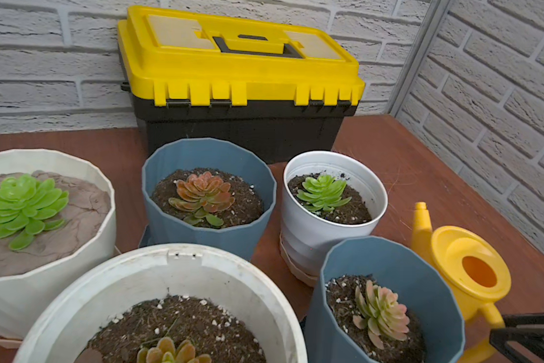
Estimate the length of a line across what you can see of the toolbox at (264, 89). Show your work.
Real size ≈ 34.3 cm
Endpoints: (127, 78), (360, 97)
Size in pixels = √((360 − 127)² + (97 − 78)²) = 234 px
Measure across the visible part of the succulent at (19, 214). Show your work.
Real size ≈ 5.1 cm
Endpoints: (1, 182), (33, 237)
Size in pixels = √((33 − 1)² + (237 − 182)²) = 64 px
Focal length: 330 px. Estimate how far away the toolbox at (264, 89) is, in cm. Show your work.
Distance from the camera = focal length × real size ÷ size in pixels = 330 × 34.3 ÷ 234 = 48.4 cm
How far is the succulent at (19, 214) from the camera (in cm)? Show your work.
Distance from the camera = focal length × real size ÷ size in pixels = 330 × 5.1 ÷ 64 = 26.3 cm
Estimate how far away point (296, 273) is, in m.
0.429
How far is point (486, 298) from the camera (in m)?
0.348
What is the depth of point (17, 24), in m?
0.455
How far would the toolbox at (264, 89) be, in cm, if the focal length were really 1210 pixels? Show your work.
Distance from the camera = focal length × real size ÷ size in pixels = 1210 × 34.3 ÷ 234 = 177.4 cm
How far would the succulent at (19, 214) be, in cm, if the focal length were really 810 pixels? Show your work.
Distance from the camera = focal length × real size ÷ size in pixels = 810 × 5.1 ÷ 64 = 64.5 cm
